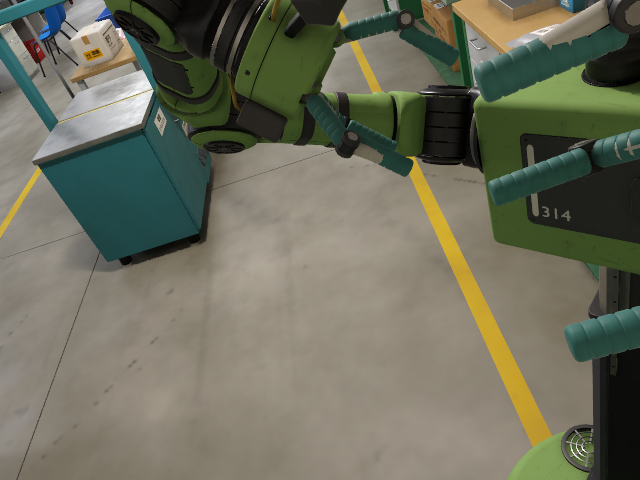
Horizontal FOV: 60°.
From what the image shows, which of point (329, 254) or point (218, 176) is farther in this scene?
point (218, 176)

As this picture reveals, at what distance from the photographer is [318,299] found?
2577mm

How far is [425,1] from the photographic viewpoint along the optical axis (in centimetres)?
416.1

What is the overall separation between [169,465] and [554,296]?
1625mm

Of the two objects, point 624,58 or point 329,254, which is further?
point 329,254

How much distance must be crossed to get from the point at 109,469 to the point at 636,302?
79.50 inches

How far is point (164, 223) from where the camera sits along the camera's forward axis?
3128 mm

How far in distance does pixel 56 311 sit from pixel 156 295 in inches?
25.79

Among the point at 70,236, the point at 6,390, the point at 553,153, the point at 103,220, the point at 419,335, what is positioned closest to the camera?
the point at 553,153

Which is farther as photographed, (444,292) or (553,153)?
(444,292)

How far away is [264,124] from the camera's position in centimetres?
43.5

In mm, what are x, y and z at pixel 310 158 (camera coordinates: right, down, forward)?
(-62, -534, 3636)

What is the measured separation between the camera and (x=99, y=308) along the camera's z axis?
3059mm

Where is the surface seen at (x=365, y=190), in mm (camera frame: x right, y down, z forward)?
(258, -281, 3152)

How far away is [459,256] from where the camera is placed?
2.510 meters

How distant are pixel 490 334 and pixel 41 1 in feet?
8.686

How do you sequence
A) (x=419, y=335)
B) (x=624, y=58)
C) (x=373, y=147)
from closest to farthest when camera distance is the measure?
(x=373, y=147)
(x=624, y=58)
(x=419, y=335)

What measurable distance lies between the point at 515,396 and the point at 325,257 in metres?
1.190

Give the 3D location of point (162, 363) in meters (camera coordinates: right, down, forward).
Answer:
(-0.728, 0.570, 2.566)

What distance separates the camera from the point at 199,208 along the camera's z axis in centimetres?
326.6

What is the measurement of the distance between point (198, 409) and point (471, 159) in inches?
74.44

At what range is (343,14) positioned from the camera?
19.032 ft

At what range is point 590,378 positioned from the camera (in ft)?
6.135
